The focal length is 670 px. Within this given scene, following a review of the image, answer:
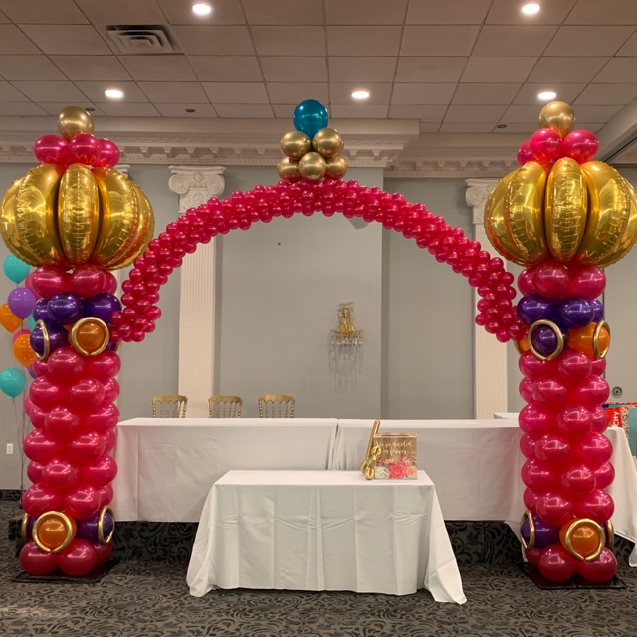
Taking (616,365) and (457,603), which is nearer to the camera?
(457,603)

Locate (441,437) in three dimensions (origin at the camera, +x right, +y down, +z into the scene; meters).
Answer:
(0.78, 0.75, 4.22)

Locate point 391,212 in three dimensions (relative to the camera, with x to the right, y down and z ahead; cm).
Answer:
(49, -71, 443)

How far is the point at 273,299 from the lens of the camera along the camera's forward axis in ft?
23.2

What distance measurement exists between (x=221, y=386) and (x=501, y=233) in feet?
13.0

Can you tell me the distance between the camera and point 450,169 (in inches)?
292

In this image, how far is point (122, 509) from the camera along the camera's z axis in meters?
4.23

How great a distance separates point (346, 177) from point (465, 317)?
202cm

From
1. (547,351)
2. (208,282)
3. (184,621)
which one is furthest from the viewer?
(208,282)

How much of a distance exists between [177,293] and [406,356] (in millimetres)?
2593

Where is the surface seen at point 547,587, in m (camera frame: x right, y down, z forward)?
(1.27, 1.49, 3.68)

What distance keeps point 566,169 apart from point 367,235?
11.4ft

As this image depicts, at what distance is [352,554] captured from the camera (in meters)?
3.56

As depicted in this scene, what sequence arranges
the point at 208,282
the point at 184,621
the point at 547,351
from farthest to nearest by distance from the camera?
the point at 208,282
the point at 547,351
the point at 184,621

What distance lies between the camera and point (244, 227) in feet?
14.7

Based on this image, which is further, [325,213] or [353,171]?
[353,171]

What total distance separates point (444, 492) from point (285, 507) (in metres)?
1.14

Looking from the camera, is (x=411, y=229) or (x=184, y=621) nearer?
(x=184, y=621)

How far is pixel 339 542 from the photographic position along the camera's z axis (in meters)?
3.57

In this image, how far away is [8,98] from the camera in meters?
6.21

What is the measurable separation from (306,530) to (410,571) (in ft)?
1.96

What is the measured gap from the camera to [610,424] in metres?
5.18

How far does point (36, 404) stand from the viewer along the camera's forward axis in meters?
3.94
